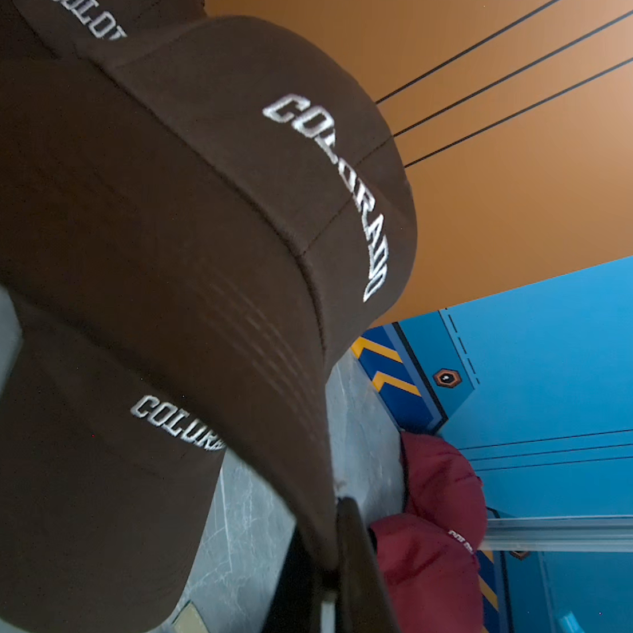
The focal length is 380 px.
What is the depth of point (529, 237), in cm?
47.3
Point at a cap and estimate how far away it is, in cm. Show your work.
Location: (443, 483)
Opposite edges: (407, 491), (482, 488)
Size in pixels = sqrt((482 - 407)**2 + (491 - 488)**2) = 75 px
Real size ~ 12.6 cm
Distance = focal length * real size / size in pixels = 380 * 12.6 / 75 = 63.8 cm
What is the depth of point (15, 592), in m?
0.194
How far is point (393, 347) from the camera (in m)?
0.626
